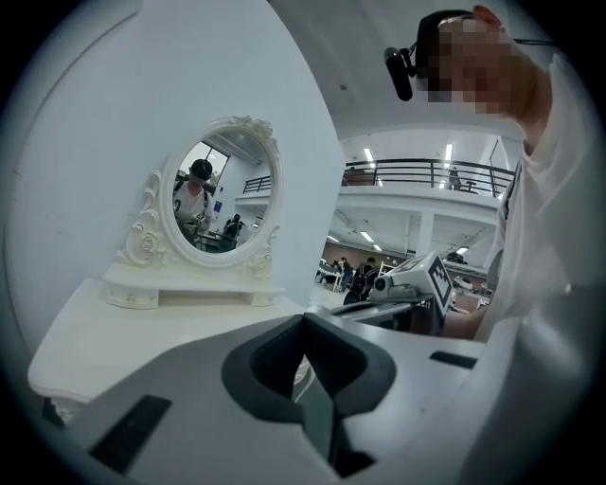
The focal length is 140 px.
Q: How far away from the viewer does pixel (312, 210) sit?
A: 100.0 cm
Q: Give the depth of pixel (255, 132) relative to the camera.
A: 54.2 cm
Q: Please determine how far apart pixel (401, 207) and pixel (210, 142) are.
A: 292.0 cm
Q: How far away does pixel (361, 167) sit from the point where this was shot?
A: 339.3 cm
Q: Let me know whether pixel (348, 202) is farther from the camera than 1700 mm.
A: yes
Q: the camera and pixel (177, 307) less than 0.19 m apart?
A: no
